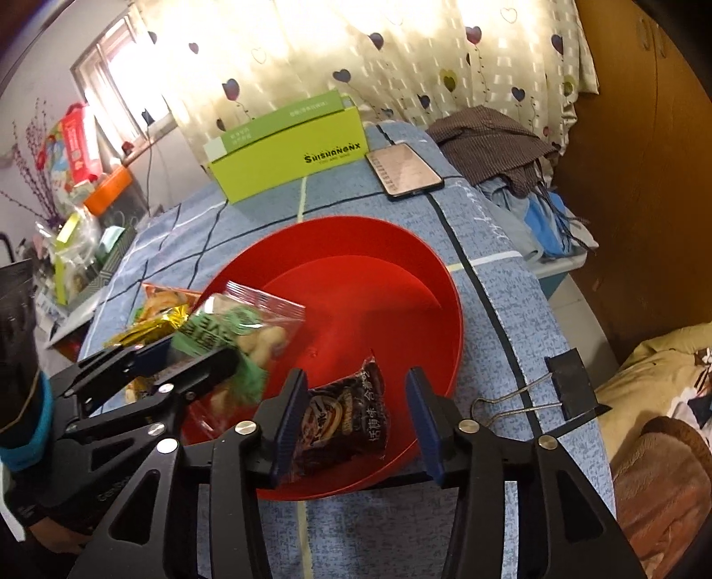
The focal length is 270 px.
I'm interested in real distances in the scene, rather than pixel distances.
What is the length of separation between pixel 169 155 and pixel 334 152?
2.184 feet

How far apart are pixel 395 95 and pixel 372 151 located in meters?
0.36

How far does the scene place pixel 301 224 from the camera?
9.18 inches

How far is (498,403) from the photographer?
155mm

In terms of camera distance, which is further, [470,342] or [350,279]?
[350,279]

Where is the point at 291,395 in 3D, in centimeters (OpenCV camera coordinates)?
(-2.4, 3.5, 9.6)

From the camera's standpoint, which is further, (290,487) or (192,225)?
(192,225)

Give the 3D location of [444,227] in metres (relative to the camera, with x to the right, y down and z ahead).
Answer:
(0.090, -0.076, 0.259)

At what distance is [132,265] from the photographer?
456 mm

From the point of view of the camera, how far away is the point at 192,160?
674 millimetres

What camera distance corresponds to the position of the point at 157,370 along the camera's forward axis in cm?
14.1

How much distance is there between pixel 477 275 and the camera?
0.706 ft

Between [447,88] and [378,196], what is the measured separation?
566 mm

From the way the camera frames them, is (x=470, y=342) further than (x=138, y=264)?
No

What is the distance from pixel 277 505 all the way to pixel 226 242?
34.5cm

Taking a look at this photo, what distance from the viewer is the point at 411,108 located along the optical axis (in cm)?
61.3

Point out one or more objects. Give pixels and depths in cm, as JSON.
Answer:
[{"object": "dark snack packet", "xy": [347, 419], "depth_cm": 14.0}]

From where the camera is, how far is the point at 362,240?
9.25 inches
